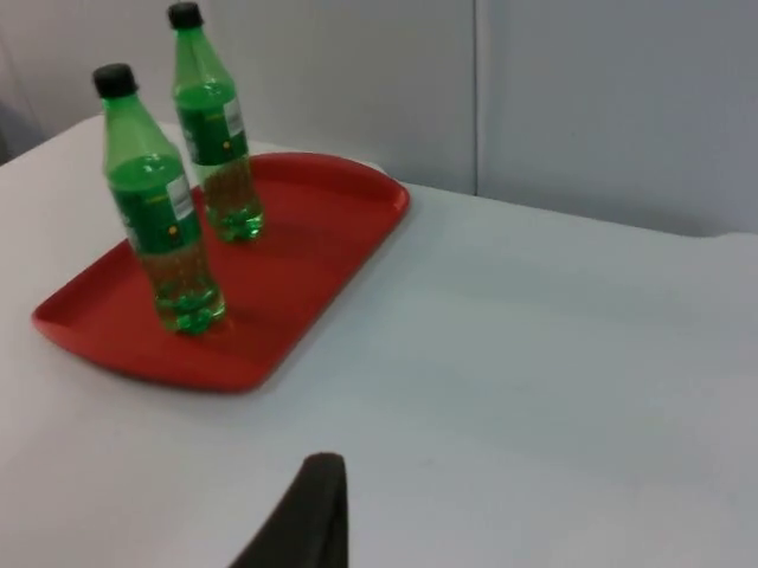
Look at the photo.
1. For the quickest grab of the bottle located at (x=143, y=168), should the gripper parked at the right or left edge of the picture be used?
left
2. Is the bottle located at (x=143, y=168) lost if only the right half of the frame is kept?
yes
